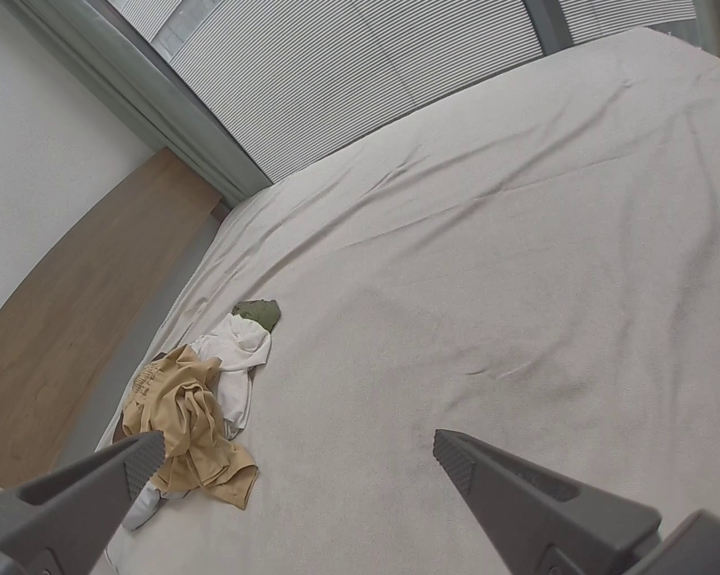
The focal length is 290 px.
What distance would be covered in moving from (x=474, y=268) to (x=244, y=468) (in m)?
0.439

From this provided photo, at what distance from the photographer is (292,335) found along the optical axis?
0.516m

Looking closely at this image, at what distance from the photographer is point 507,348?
314 mm

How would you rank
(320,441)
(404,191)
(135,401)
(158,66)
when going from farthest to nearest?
1. (158,66)
2. (404,191)
3. (135,401)
4. (320,441)

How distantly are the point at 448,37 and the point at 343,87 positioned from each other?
45.1 cm

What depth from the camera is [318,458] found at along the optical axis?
0.336m

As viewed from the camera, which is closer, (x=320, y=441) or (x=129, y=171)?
(x=320, y=441)

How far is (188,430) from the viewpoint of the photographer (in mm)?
349

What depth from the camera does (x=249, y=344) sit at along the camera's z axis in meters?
0.510

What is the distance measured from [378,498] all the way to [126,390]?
0.855 metres

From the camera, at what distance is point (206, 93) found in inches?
41.51

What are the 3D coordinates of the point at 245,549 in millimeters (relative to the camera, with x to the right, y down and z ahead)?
(-130, 343, 276)

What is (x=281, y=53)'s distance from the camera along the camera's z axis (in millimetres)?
945

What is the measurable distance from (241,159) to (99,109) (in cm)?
77.3

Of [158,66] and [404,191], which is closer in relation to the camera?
[404,191]

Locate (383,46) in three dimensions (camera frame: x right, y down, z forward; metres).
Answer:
(0.131, -0.898, 0.919)

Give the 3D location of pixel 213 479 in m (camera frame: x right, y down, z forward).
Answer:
(-0.206, 0.290, 0.346)

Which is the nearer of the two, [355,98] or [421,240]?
[421,240]

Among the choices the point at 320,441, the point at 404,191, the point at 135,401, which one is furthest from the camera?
the point at 404,191

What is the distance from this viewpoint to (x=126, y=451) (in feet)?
0.186

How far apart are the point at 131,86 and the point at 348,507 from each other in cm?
155.6

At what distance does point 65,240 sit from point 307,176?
0.921 m

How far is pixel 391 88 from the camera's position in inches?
40.53
